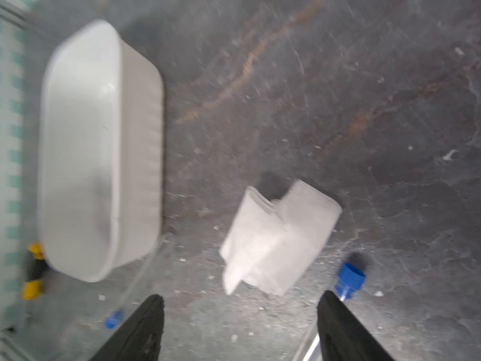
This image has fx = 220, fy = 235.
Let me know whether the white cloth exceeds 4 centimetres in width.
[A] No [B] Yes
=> B
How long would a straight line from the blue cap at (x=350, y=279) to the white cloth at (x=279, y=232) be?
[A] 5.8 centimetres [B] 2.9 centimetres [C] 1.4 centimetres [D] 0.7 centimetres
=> A
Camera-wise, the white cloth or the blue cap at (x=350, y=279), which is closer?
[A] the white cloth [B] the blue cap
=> B
